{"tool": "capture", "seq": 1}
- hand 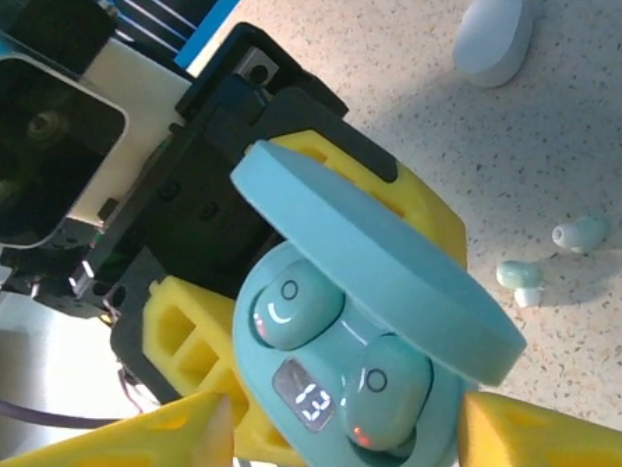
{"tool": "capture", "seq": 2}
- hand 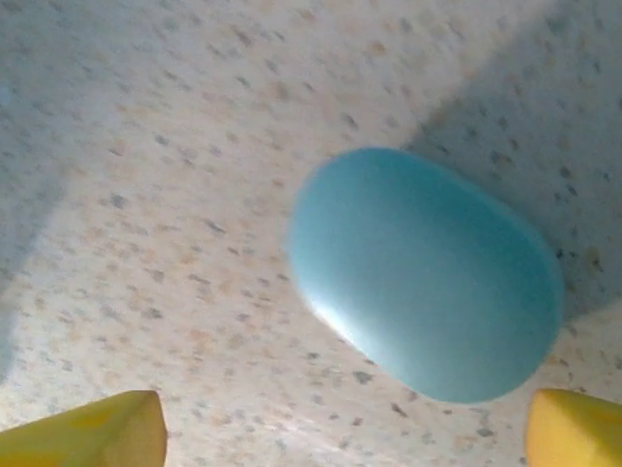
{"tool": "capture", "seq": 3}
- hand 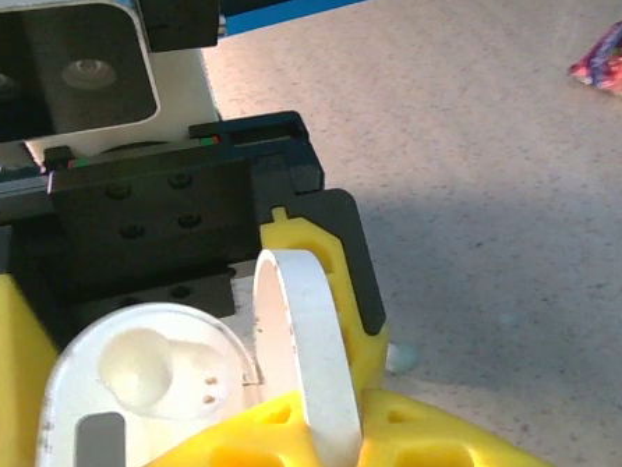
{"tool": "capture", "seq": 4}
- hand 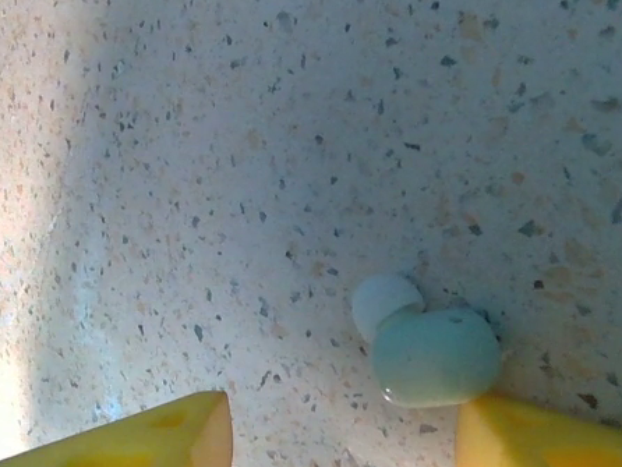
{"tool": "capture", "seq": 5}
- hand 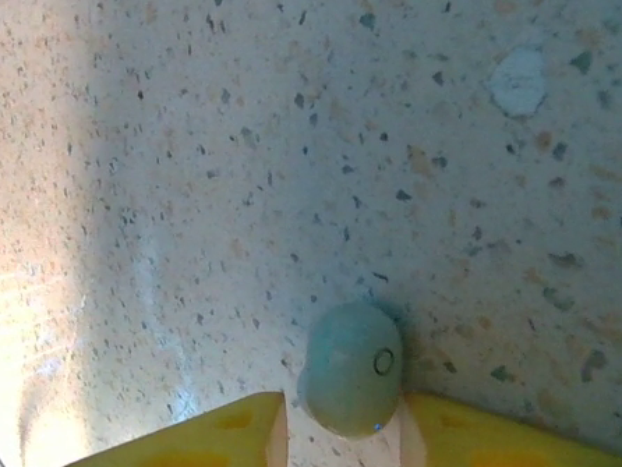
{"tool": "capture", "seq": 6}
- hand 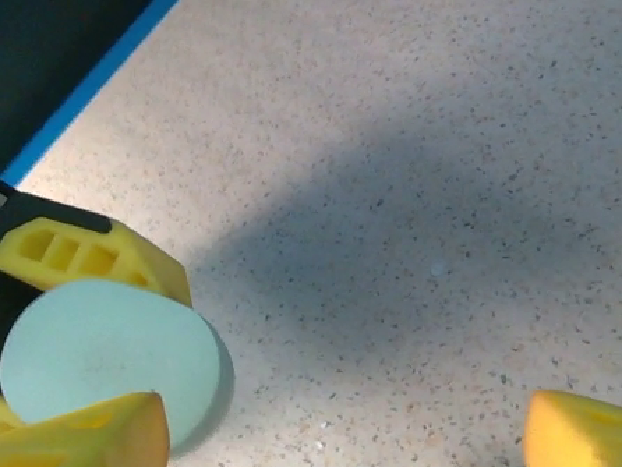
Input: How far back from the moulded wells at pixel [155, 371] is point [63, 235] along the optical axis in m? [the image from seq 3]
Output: It's 0.038 meters deeper.
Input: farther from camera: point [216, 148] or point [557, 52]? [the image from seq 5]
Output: Point [216, 148], it's more distant.
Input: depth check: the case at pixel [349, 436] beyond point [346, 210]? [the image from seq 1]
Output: Yes.
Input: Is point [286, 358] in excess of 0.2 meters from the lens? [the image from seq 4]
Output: No.
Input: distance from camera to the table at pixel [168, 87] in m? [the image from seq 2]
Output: Roughly 0.168 meters from the viewpoint.
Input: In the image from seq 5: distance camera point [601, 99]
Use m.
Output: Its depth is about 0.059 meters.
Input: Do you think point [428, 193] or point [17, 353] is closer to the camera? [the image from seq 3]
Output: Point [17, 353], I think.
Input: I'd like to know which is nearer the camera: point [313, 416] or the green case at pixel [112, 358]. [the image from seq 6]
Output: The closer one is the green case at pixel [112, 358].
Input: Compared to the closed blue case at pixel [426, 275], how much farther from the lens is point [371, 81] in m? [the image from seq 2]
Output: Roughly 0.033 meters.
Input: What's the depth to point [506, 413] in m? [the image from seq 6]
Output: Its depth is about 0.267 meters.
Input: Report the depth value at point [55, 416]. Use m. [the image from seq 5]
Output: Its depth is about 0.270 meters.
